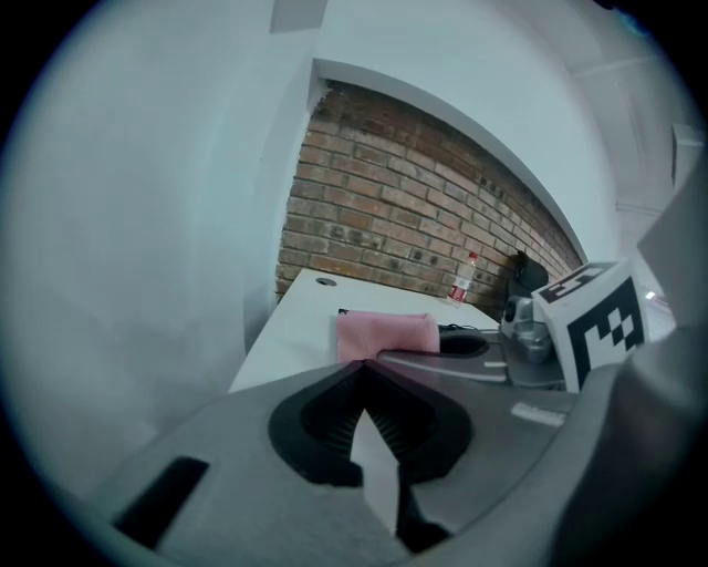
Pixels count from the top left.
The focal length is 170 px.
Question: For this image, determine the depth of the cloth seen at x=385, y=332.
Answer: Its depth is about 14.1 centimeters.

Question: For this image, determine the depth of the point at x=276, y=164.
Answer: Its depth is about 36.9 centimeters.

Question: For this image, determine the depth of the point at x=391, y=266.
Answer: Its depth is about 63.0 centimeters.

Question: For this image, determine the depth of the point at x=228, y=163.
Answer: Its depth is about 24.0 centimeters.

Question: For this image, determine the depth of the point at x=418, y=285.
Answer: Its depth is about 67.3 centimeters.

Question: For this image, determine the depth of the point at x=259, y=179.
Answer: Its depth is about 32.8 centimeters.

